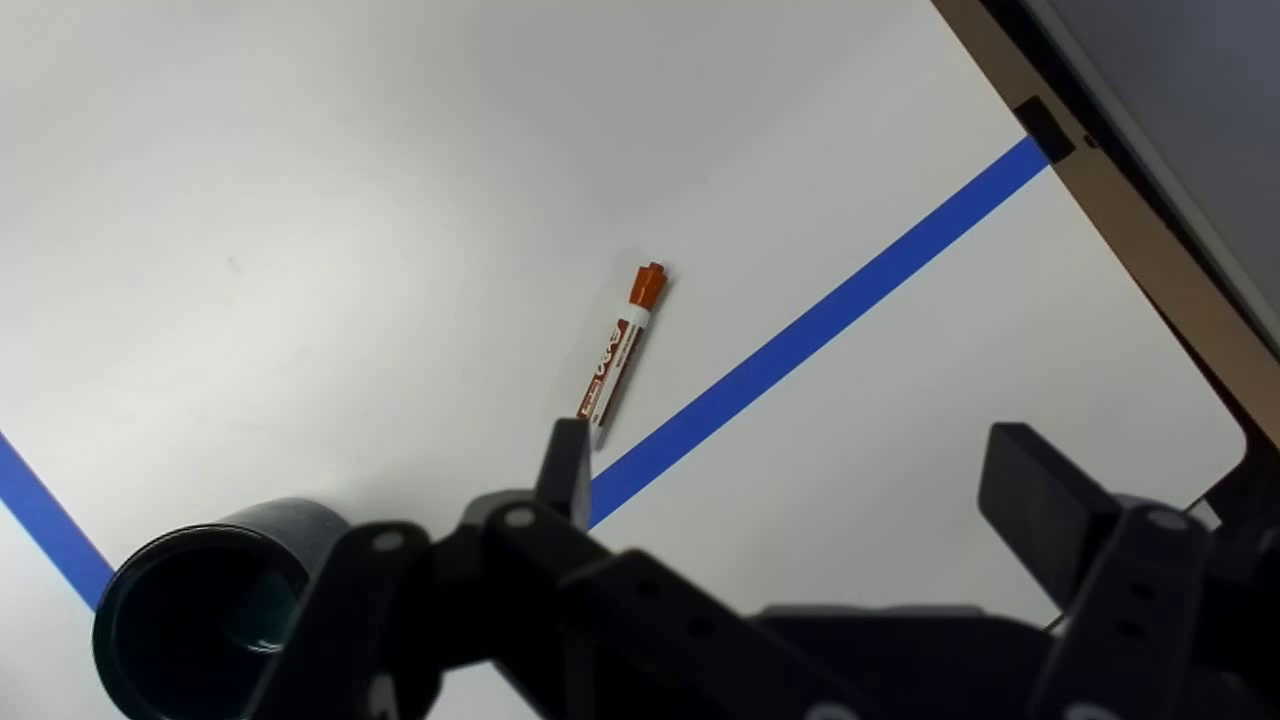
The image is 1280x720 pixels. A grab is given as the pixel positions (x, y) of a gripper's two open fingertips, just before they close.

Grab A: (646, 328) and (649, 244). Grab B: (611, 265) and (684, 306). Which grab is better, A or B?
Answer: B

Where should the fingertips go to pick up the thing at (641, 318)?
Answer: [[597, 324], [654, 351]]

